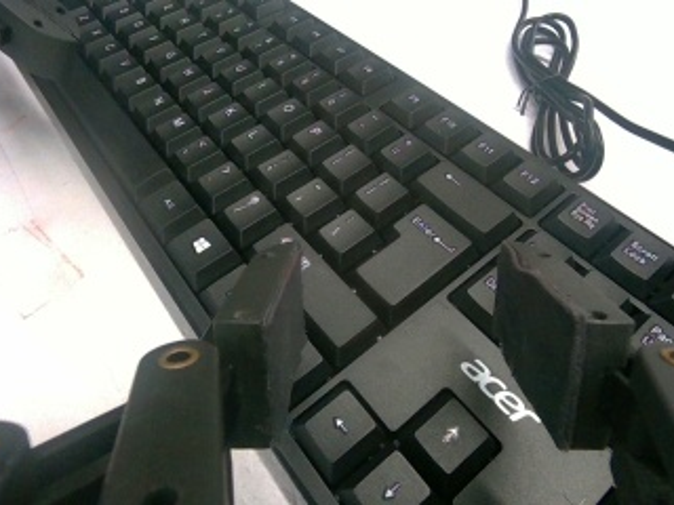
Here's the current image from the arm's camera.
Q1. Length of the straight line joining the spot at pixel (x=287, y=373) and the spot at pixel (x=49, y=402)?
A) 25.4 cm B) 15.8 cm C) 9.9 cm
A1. C)

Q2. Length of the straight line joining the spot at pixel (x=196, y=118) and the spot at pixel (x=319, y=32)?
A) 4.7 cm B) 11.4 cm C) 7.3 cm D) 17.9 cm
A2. C)

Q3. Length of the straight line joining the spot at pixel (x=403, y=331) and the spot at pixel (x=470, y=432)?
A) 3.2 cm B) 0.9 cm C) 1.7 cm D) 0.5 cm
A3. A)

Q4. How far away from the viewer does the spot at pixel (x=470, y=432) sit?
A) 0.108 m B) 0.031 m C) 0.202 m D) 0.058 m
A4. A)

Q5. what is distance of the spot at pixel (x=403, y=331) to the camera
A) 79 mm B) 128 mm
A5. B)

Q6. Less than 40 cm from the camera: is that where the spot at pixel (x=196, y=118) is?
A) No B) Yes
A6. B)

